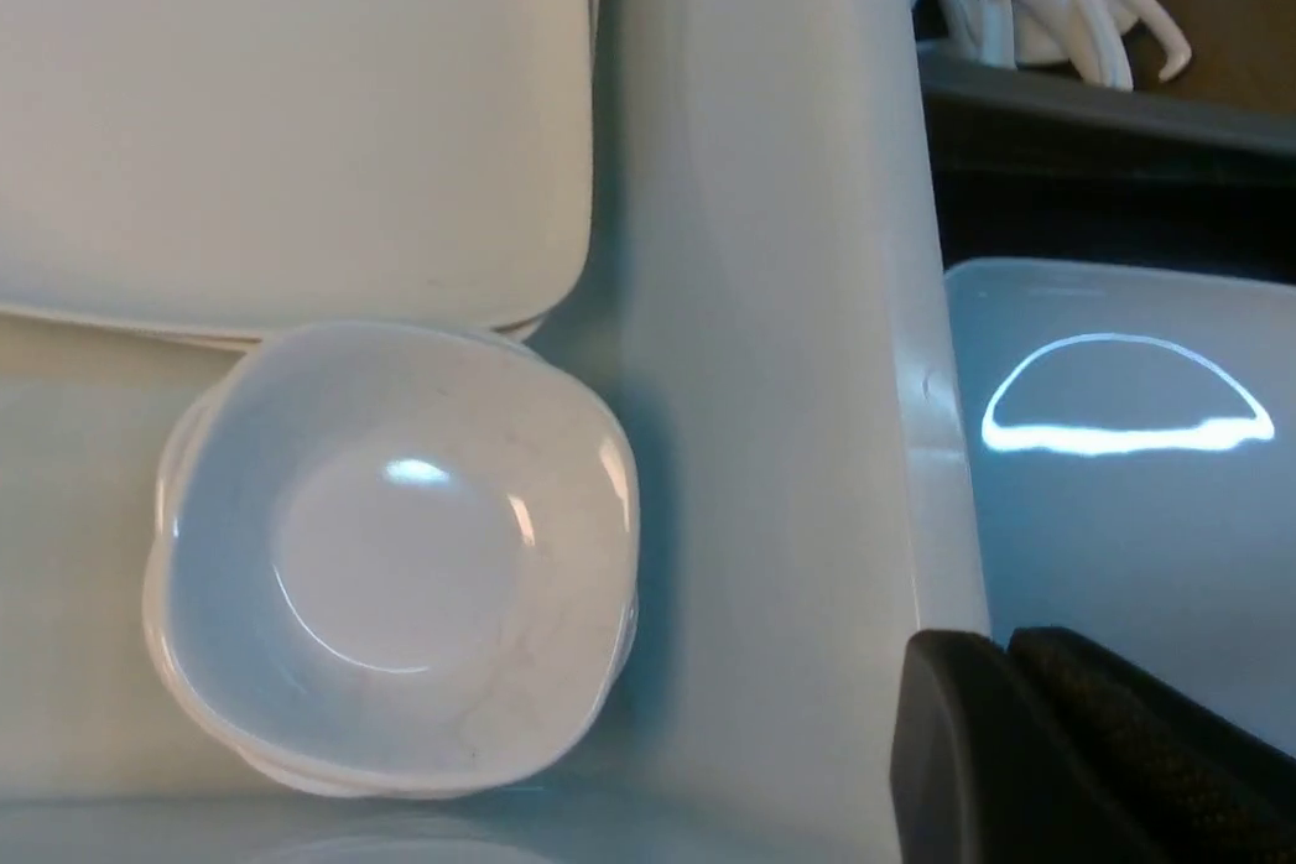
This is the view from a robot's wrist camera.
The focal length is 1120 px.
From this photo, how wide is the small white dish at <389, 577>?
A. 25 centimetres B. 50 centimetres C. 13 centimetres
C
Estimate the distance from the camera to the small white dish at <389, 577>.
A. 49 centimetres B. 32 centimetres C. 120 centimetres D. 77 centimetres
B
